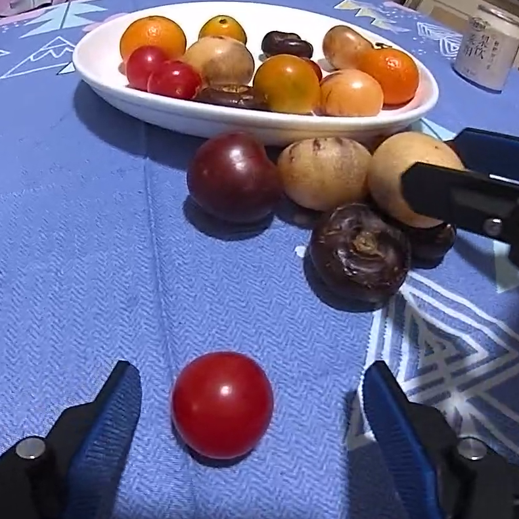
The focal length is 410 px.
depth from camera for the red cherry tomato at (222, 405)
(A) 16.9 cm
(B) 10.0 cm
B

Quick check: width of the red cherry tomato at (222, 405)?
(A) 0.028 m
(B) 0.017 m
A

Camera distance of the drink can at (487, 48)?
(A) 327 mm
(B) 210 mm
A

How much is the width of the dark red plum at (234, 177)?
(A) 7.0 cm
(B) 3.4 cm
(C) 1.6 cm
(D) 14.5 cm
B

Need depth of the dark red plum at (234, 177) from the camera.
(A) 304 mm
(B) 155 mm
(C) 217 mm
B

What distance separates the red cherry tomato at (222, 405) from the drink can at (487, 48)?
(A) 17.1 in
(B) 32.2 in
A

